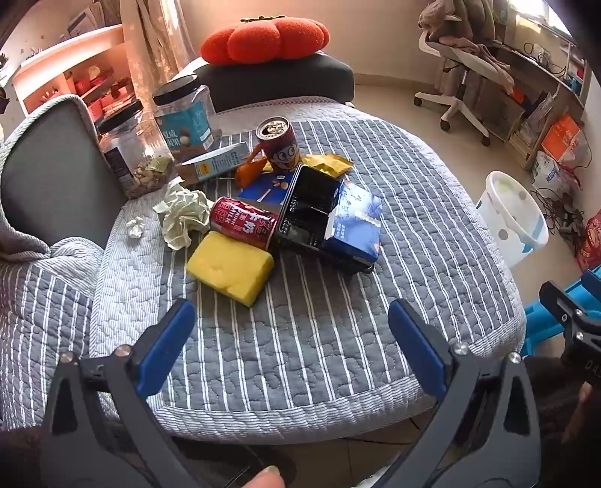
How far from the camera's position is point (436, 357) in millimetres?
64

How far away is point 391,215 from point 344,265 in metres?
0.127

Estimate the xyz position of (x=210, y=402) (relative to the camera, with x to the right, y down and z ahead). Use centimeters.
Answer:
(-8.2, 17.2, 18.3)

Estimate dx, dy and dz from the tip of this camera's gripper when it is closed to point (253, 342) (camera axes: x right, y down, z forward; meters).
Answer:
(-0.038, 0.077, 0.093)

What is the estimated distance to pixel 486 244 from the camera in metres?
0.269

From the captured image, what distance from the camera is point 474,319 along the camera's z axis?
0.697ft

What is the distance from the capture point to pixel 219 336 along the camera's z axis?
0.754 feet

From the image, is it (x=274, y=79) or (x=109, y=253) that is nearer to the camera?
(x=109, y=253)

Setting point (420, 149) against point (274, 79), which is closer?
point (420, 149)

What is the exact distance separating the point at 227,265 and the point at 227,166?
17.4 centimetres

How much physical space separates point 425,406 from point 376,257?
211 millimetres

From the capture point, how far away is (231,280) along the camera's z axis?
234 mm

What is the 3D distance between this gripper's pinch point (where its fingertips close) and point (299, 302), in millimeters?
126

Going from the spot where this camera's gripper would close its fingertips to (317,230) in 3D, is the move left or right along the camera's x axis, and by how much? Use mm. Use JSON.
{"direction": "right", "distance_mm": 33}

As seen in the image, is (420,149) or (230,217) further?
(420,149)

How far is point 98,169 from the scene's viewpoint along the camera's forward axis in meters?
0.271

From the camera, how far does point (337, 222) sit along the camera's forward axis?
230 mm

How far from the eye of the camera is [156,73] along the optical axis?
2.953ft

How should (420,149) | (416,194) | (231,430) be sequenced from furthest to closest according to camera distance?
(420,149), (416,194), (231,430)

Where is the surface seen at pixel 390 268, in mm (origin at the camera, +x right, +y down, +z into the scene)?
(124, 39, 265)

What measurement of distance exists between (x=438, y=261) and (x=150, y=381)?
32.4 cm

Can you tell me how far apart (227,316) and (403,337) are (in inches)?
7.83

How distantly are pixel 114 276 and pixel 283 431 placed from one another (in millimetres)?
303

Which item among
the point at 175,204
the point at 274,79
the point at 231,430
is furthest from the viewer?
the point at 274,79

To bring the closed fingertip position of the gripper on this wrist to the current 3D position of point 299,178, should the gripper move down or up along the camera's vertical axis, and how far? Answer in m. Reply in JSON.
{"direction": "up", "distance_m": 0.107}

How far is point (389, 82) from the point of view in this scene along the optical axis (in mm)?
1331

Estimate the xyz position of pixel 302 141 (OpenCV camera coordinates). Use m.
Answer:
(0.023, -0.184, 0.420)
